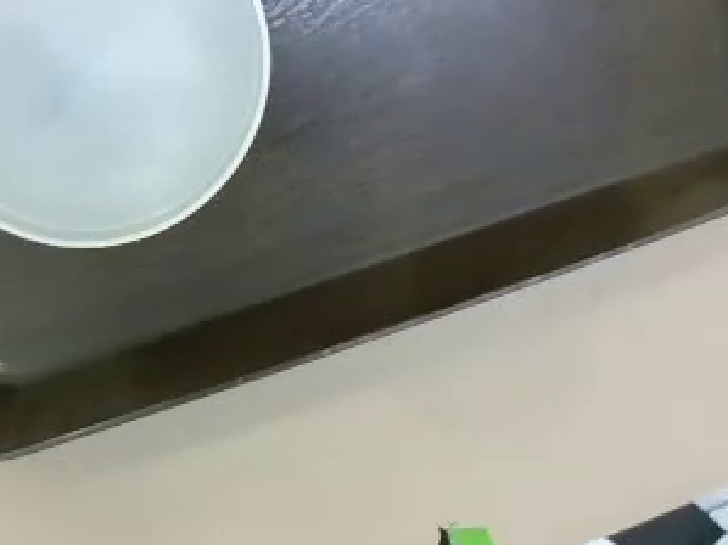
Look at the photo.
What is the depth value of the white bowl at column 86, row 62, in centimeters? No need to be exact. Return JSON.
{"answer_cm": 29}
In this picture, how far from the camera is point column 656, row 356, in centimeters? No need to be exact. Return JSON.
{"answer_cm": 39}
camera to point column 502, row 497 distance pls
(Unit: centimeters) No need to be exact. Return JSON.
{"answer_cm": 40}
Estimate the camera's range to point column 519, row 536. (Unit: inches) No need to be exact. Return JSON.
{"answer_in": 16}
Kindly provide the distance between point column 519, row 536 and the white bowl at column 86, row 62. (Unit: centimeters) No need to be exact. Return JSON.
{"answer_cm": 29}
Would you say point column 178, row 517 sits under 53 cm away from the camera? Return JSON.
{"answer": true}
